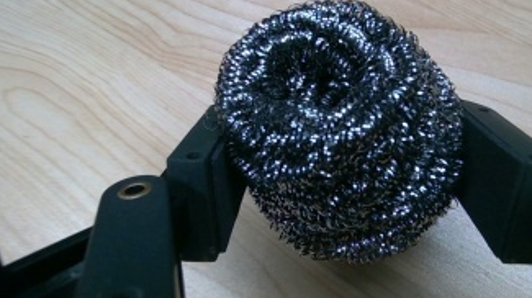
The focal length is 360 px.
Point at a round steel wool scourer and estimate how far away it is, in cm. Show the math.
Location: (341, 58)
Edges: (281, 12), (411, 245)
Span in the image = √((411 - 281)² + (245 - 12)²) = 267 px
Actual span ≈ 5.9 cm
Depth = focal length × actual span / span in the image = 360 × 5.9 / 267 = 8.0 cm
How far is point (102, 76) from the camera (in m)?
0.154
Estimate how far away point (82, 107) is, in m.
0.147
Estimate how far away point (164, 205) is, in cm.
6.1
